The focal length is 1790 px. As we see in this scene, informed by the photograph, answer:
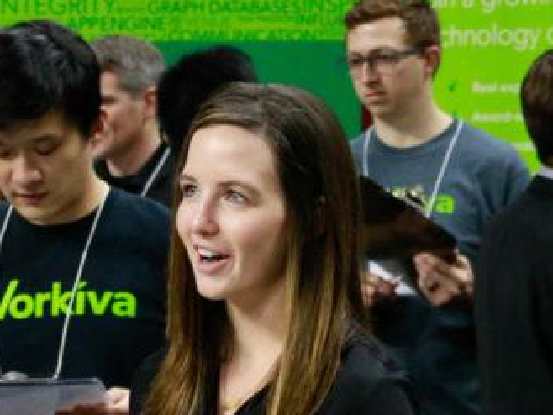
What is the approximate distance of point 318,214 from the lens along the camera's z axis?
6.91 ft

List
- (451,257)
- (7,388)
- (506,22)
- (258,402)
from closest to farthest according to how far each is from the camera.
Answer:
(258,402), (7,388), (451,257), (506,22)

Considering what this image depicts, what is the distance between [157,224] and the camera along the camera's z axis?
290 centimetres

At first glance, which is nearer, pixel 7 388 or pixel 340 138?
pixel 340 138

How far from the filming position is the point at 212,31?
17.0 ft

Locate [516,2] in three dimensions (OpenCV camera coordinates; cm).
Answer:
(66, -56, 499)

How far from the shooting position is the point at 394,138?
4.43m

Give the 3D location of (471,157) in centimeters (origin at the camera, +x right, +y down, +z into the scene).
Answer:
(47, -12, 434)

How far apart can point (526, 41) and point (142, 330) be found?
2.41m

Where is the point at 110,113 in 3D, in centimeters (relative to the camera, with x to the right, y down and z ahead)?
(-39, -22, 422)

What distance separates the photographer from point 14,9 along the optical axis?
528 centimetres

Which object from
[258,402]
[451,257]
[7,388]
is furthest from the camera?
[451,257]

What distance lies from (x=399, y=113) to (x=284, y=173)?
2313 mm

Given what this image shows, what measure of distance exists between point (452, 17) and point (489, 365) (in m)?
1.64

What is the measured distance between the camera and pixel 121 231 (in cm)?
287

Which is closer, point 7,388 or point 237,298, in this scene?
point 237,298

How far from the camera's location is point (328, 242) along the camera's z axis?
82.7 inches

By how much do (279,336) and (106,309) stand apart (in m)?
0.75

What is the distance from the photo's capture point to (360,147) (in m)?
4.55

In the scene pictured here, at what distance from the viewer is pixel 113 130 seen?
4213mm

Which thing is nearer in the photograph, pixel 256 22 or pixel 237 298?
pixel 237 298

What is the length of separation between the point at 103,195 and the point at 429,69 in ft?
5.38

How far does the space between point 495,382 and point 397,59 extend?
3.10ft
